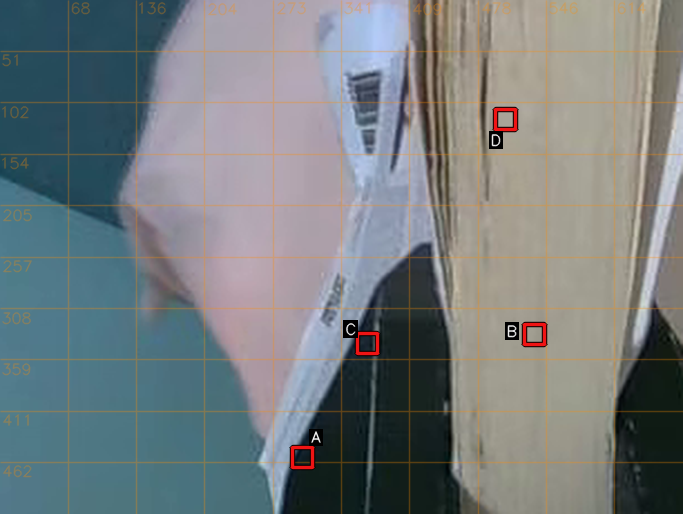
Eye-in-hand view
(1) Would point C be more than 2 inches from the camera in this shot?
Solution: yes
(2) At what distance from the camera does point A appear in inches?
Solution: approx. 3 inches
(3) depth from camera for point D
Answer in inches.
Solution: approx. 3 inches
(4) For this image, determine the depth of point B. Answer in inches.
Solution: approx. 3 inches
